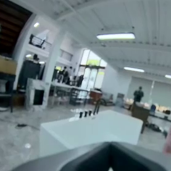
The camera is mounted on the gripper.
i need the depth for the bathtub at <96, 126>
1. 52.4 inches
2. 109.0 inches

1.

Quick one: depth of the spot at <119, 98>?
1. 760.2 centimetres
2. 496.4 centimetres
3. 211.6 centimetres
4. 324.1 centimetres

2.

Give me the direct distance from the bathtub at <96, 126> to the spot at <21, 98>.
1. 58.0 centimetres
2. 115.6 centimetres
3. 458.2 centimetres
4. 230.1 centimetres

4.

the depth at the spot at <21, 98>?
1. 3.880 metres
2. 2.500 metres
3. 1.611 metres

2.

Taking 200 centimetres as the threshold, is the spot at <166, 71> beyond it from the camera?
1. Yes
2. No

1.

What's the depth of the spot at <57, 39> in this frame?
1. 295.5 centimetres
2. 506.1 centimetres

1.

